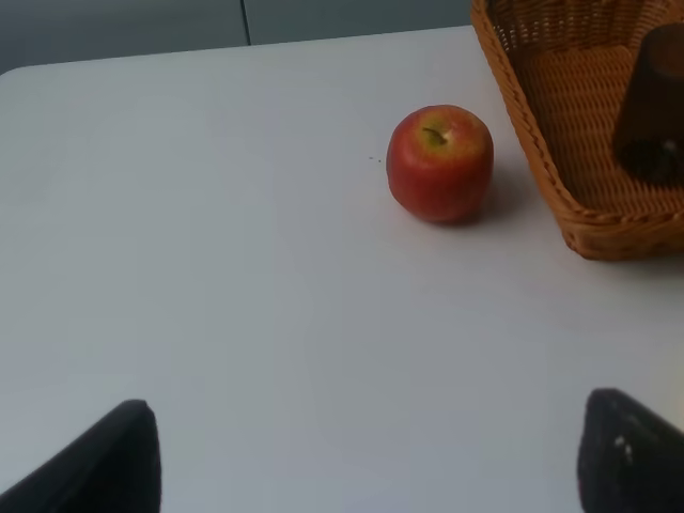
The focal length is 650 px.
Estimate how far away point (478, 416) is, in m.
0.40
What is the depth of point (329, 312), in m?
0.45
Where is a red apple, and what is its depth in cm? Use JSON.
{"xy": [439, 161], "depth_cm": 45.5}
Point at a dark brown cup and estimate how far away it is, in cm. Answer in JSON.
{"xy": [653, 100], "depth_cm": 46.0}
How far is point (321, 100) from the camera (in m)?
0.61
